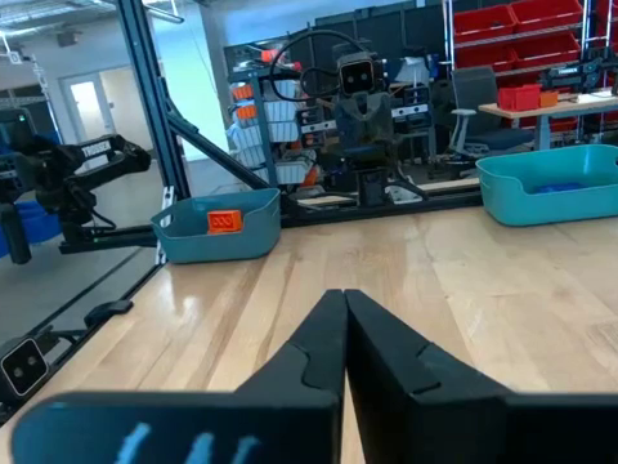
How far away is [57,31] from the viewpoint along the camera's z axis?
13.163ft

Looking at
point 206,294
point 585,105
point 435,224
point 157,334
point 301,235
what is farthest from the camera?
point 585,105

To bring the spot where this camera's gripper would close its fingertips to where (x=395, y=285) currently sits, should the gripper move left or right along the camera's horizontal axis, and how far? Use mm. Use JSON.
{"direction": "right", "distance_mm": 92}

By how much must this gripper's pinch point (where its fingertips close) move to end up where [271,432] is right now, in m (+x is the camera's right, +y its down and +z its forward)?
(-0.012, -0.002, -0.074)

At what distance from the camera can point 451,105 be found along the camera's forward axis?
357.8 centimetres

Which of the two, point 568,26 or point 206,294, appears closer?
point 206,294

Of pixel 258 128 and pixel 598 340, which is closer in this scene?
pixel 598 340

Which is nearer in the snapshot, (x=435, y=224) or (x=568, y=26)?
(x=435, y=224)

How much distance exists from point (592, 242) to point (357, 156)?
0.361m

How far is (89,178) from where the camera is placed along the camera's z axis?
0.747 metres

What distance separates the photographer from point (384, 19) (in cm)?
376.9

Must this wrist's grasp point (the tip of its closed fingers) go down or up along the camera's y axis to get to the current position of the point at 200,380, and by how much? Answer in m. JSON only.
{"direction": "down", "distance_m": 0.115}

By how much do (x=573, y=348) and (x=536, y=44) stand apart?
409.1 centimetres

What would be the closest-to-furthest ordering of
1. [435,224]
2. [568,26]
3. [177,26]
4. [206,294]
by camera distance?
1. [206,294]
2. [435,224]
3. [568,26]
4. [177,26]

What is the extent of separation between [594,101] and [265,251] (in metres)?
2.297

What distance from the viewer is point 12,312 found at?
8.687ft

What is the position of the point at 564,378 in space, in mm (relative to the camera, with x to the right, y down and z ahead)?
(190, 109, 310)

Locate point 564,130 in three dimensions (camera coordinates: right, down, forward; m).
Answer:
(2.262, -0.895, 3.711)

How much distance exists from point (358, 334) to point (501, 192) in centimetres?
57.1

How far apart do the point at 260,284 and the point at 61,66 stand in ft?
15.023

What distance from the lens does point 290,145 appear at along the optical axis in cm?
302.5

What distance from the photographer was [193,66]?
13.336ft

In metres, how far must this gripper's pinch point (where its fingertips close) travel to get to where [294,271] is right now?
0.460

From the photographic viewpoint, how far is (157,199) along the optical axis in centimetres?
85.7

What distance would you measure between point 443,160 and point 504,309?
141.31 inches

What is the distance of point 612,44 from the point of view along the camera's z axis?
11.846 feet

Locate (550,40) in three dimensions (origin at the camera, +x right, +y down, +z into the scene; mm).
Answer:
(2074, -1644, 3601)
